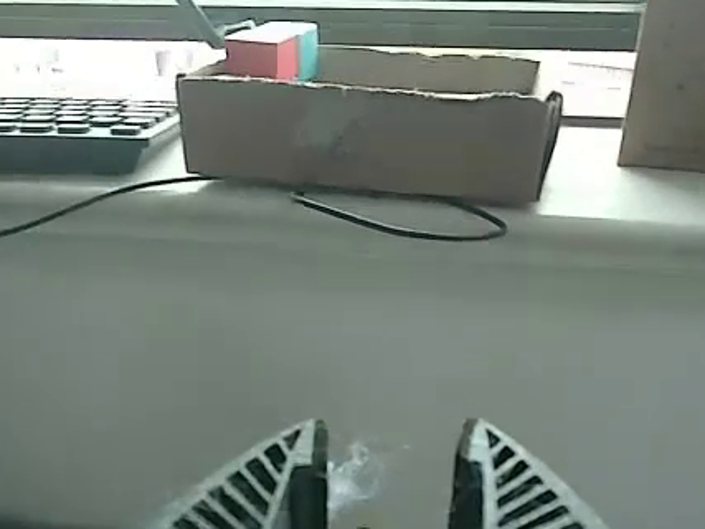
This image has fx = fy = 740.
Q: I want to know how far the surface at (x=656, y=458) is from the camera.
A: That's 42.7 cm.
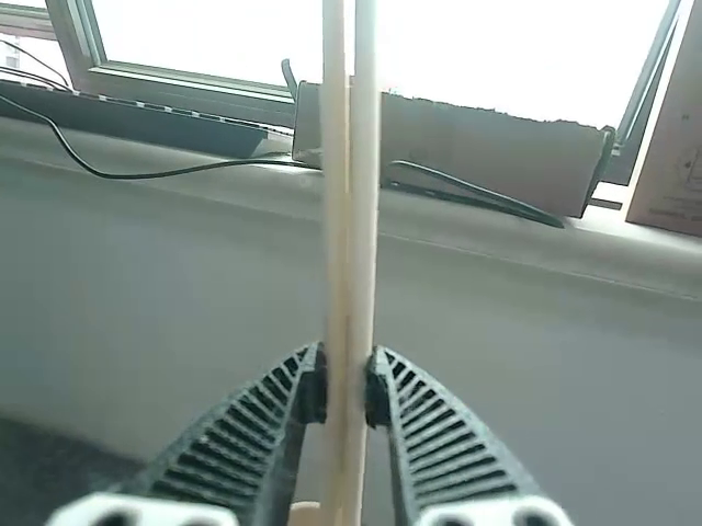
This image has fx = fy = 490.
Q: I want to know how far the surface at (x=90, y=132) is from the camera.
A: That's 33.5 cm.
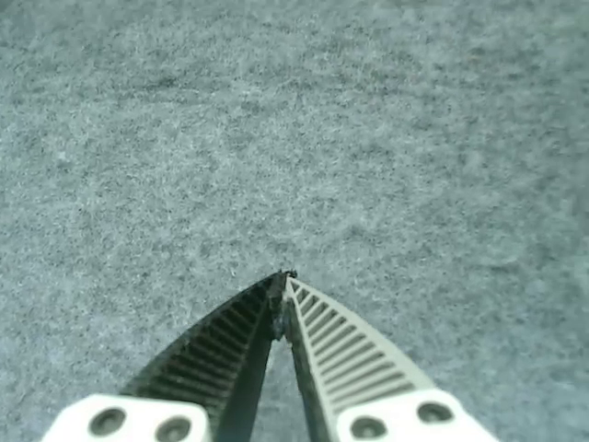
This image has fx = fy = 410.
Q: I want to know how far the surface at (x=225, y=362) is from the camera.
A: That's 9.2 cm.
